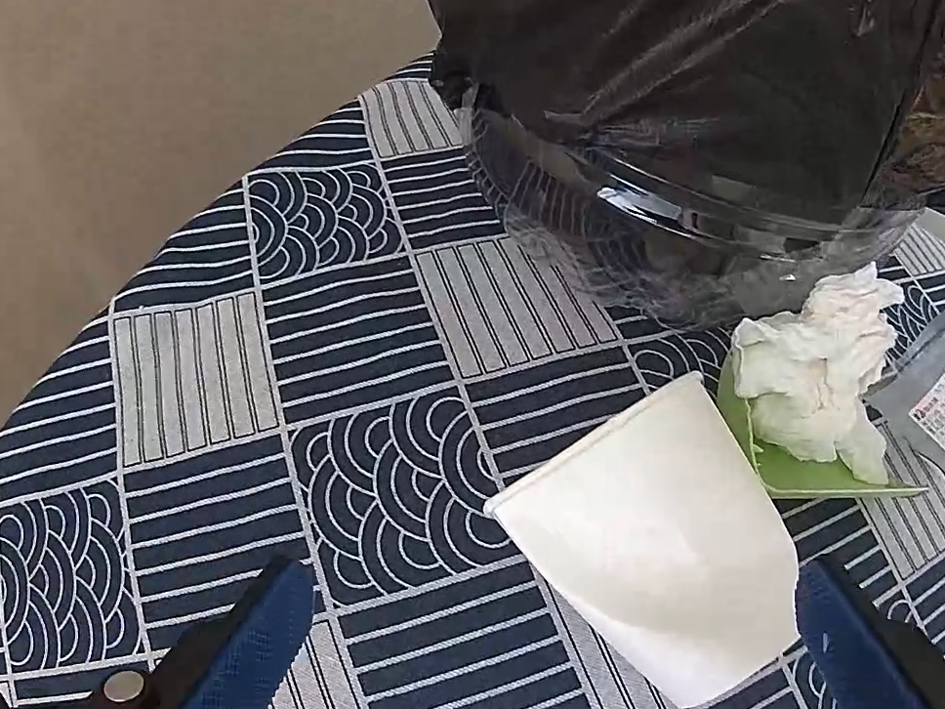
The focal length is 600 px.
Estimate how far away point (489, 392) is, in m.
0.241
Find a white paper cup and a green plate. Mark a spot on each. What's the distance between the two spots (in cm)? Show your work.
White paper cup: at (654, 538), depth ~ 16.9 cm
Green plate: at (805, 479), depth ~ 21.8 cm
Gap across the image ~ 6.9 cm
Depth gap = 21.8 - 16.9 = 4.9 cm
Total distance = sqrt(gap across the image**2 + depth gap**2) = sqrt(6.9**2 + 4.9**2) = 8.5 cm
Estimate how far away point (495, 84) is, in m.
0.169
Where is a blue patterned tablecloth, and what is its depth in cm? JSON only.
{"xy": [377, 382], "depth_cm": 23.5}
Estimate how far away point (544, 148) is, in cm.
21.0
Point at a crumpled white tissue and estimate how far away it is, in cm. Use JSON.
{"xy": [820, 382], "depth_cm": 21.1}
